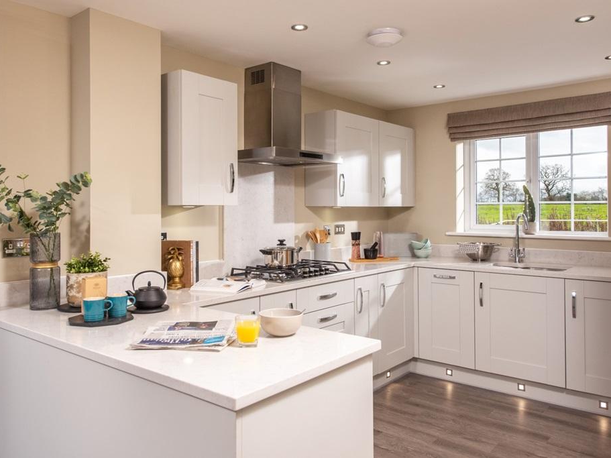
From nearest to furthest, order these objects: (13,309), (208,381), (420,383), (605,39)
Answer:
(208,381), (13,309), (605,39), (420,383)

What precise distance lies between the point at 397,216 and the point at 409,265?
3.37 feet

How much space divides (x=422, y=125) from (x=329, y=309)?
7.97 feet

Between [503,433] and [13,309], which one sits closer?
[13,309]

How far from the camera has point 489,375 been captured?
3858 mm

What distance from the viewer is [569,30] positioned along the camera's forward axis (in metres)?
2.86

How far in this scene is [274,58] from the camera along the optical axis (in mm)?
3364

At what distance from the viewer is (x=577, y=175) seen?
13.6 feet

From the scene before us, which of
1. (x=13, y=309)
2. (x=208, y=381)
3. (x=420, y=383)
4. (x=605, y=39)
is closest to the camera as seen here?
(x=208, y=381)

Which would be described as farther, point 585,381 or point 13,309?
point 585,381

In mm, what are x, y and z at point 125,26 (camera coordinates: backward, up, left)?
(-2657, 1095, 975)

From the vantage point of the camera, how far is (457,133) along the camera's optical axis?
462 cm

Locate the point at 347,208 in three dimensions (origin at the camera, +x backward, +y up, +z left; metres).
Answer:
(-4.59, 0.19, -0.39)

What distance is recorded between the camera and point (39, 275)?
2.26 m

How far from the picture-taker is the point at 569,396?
3504 mm

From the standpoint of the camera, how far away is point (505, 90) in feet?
14.0

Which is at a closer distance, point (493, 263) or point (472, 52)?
point (472, 52)

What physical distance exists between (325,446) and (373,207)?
361 cm

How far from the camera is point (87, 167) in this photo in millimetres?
2513

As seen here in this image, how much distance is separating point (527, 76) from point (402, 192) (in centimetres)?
147

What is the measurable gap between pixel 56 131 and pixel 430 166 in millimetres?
3421

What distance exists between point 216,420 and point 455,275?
122 inches

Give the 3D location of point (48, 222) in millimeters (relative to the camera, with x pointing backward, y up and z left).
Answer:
(-2240, 27, 1170)
